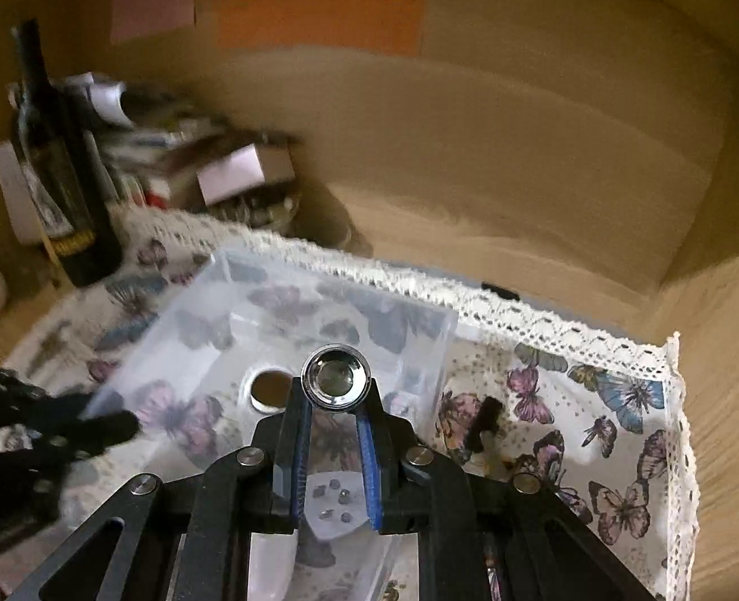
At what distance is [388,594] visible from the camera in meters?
0.143

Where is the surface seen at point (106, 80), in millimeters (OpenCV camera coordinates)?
(-225, -200, 197)

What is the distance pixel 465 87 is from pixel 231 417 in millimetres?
319

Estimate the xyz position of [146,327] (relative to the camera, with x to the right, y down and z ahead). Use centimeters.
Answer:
(-18.5, 2.2, 24.8)

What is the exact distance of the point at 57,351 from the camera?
0.699 feet

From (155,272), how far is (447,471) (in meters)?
0.319

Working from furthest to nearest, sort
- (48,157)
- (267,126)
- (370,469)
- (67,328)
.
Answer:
(267,126), (67,328), (48,157), (370,469)

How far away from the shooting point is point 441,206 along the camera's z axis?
33.7cm

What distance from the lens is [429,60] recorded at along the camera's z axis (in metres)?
0.246

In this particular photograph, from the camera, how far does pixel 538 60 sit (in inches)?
8.48

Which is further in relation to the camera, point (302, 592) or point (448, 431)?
point (448, 431)

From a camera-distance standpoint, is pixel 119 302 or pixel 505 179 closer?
pixel 119 302

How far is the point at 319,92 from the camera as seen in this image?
0.289m

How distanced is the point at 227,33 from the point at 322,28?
104mm

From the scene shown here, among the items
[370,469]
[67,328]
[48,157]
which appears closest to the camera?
[370,469]

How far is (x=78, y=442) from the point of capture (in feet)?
0.334

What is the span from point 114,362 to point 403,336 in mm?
235

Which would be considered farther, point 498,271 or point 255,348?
point 498,271

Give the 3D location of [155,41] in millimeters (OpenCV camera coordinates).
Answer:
(-236, -307, 263)

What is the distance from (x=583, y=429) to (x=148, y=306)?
383mm

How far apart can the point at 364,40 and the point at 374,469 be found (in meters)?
0.316

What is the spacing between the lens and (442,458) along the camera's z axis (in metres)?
0.079

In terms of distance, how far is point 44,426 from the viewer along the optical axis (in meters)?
0.103
